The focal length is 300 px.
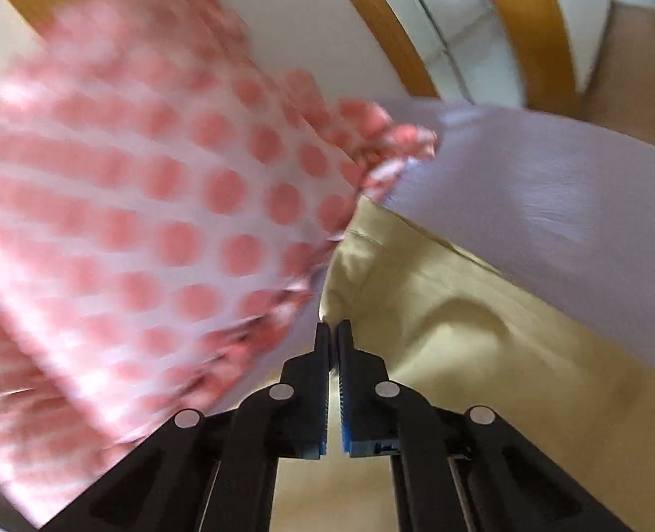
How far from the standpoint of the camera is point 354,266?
0.506 feet

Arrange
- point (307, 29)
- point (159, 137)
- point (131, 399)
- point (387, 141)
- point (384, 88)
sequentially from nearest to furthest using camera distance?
1. point (159, 137)
2. point (131, 399)
3. point (387, 141)
4. point (307, 29)
5. point (384, 88)

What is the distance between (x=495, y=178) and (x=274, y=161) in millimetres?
141

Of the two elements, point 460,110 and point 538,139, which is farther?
point 460,110

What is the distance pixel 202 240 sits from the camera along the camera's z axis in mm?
161

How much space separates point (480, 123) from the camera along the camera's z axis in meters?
0.208

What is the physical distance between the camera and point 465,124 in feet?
0.718

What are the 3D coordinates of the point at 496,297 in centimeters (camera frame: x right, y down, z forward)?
(7.6, 1.5, 12.2)

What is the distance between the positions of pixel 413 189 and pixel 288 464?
0.635ft

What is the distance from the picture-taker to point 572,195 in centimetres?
12.9

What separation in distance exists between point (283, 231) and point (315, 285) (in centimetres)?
4.5

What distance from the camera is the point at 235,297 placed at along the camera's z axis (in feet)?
0.591

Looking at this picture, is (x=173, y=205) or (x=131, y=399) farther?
(x=131, y=399)

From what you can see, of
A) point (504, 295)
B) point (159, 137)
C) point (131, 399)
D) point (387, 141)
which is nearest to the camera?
point (504, 295)

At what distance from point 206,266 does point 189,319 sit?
0.120 ft

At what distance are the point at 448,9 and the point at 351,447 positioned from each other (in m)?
1.209

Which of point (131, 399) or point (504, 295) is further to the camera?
point (131, 399)

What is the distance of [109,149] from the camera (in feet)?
0.446

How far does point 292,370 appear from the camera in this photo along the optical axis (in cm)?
8.8

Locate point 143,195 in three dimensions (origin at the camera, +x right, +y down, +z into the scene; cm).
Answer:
(-10.4, -3.9, 14.6)

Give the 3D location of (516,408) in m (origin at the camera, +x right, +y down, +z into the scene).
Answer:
(0.072, 0.056, 0.092)

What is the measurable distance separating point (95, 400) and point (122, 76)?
0.751 feet

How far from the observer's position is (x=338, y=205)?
20.5cm
